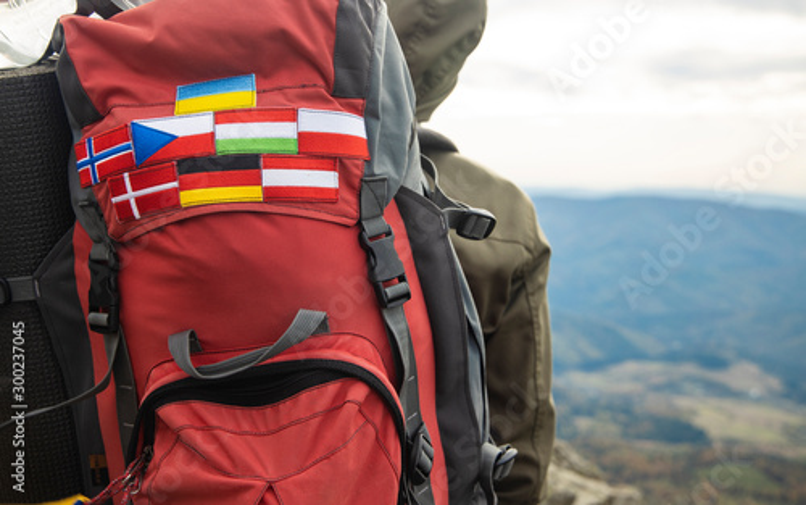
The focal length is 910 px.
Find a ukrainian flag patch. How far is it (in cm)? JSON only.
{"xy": [216, 95], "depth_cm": 76.6}
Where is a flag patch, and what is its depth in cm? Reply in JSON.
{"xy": [257, 131], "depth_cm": 76.2}
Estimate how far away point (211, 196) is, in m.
0.752
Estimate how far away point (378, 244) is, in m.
0.781
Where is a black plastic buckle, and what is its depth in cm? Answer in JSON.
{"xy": [103, 289], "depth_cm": 79.0}
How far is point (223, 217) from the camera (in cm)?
75.2
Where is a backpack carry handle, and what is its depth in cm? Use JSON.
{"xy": [252, 357], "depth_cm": 74.2}
